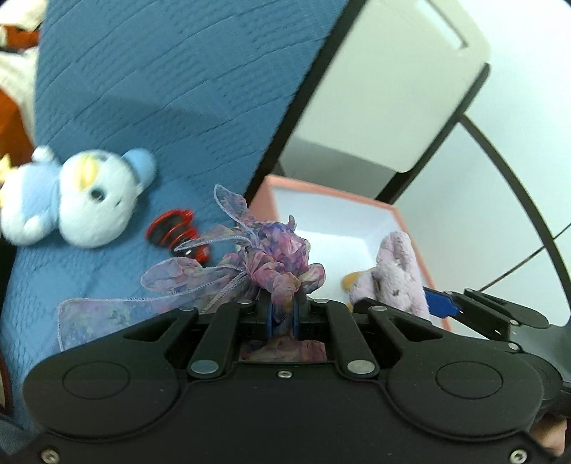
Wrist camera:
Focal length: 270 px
Depth check: which is nearer the camera, point (353, 355) or point (319, 195)? point (353, 355)
how far is point (373, 320) from point (81, 130) in real life
Report lengths in cm. A rough figure will do. Just the number. 41
does the camera sit more than 4 centimeters from point (373, 320)
Yes or no? Yes.
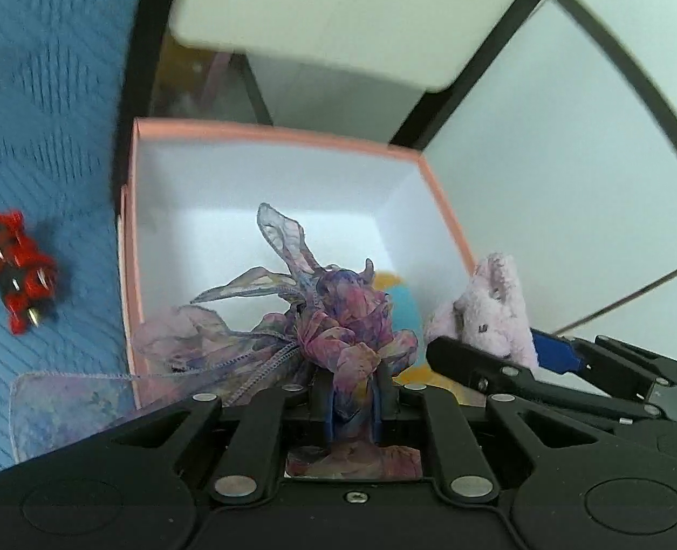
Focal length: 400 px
Depth check: which is nearer the camera, point (591, 465) or point (385, 434)? point (591, 465)
how far is point (385, 434) from point (523, 40) in real life
Report lengths in cm. A rough figure will do. Just the number. 51
does the camera sit more than 20 centimeters from point (475, 27)
Yes or no? Yes.
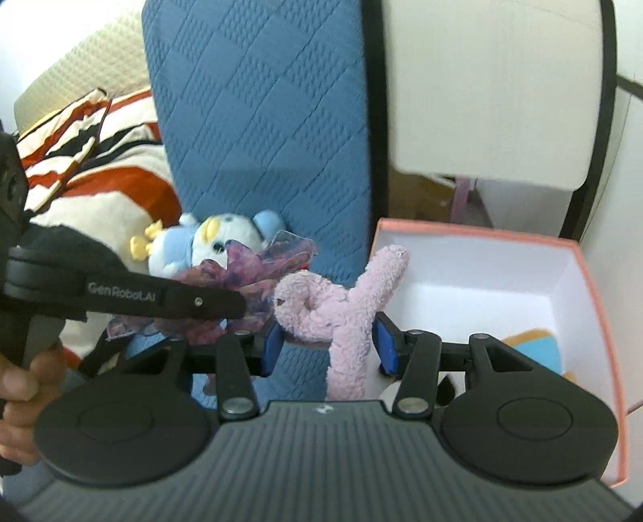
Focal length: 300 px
Depth check: which is nearer the camera, point (154, 79) or point (115, 436)? point (115, 436)
how far is point (154, 79) from point (272, 64) in real life
Report lengths in cm. A rough figure will do. Just the number. 22
does the camera sit more than 15 centimeters from point (225, 351)
Yes or no? No.
